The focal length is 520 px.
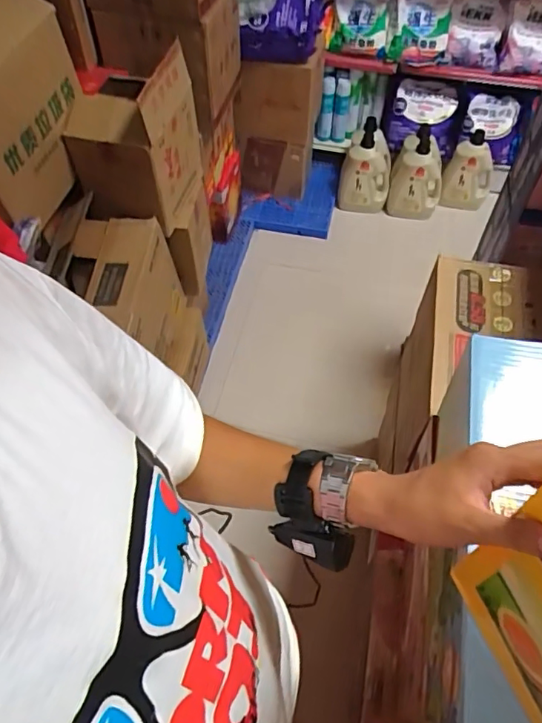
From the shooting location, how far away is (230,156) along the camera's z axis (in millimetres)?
2024

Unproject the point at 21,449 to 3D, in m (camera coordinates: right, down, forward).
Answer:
(-0.113, 0.040, 0.235)

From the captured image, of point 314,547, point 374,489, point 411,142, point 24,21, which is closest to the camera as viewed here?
point 374,489

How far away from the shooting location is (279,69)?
6.073ft

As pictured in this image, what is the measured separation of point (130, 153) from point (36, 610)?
1.198 meters

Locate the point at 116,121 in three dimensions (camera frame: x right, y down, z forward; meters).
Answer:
(-0.365, -0.566, 1.217)

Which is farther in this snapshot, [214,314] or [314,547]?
[214,314]

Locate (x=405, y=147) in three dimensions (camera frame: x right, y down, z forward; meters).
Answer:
(0.587, -0.931, 2.235)

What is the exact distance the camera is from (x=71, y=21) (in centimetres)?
135.9

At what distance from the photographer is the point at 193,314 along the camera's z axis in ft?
5.967

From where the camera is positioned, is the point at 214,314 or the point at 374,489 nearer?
the point at 374,489

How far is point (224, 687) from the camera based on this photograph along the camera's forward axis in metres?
0.343

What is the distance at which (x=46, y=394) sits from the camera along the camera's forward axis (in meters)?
0.262

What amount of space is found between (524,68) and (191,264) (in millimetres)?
1640

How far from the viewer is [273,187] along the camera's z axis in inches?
92.67

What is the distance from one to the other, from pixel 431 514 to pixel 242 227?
2154mm

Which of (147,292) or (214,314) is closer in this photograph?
(147,292)

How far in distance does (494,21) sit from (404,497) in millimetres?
2244

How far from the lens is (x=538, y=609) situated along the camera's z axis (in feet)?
1.226

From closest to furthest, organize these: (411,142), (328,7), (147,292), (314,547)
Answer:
(314,547)
(147,292)
(328,7)
(411,142)

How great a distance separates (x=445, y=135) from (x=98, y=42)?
156.2 centimetres

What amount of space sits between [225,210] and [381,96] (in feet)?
2.801

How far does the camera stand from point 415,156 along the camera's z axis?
2.211 metres
